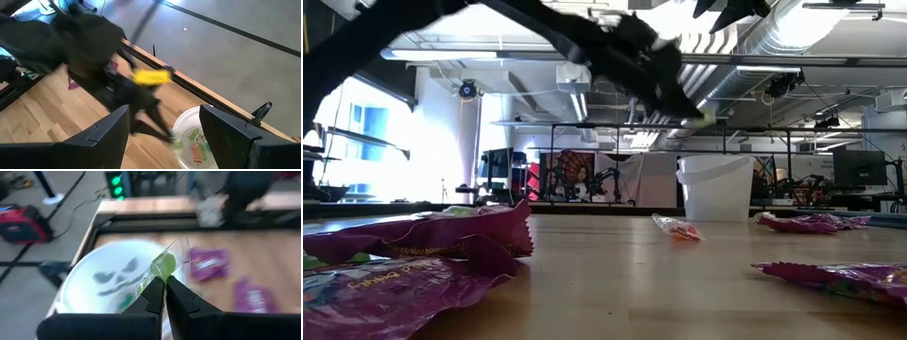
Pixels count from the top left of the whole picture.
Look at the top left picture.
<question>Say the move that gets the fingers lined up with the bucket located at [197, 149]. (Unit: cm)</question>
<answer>Right: 10.5 cm, then down: 25.2 cm</answer>
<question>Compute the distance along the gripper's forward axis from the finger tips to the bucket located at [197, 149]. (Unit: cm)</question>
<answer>22.4 cm</answer>
